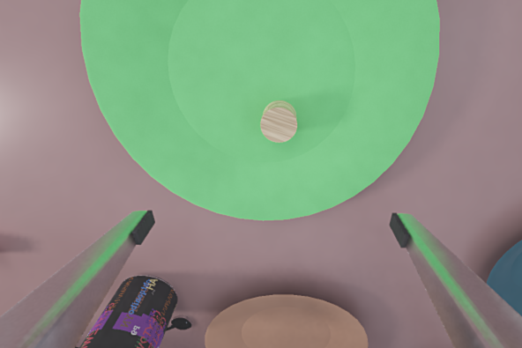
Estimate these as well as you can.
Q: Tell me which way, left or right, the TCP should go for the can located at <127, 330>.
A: left
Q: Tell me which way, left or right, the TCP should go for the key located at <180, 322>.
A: left
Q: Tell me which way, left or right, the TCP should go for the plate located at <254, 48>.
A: left
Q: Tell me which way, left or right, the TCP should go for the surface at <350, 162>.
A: right
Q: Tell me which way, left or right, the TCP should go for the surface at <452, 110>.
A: right
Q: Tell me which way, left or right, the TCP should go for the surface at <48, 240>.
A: left
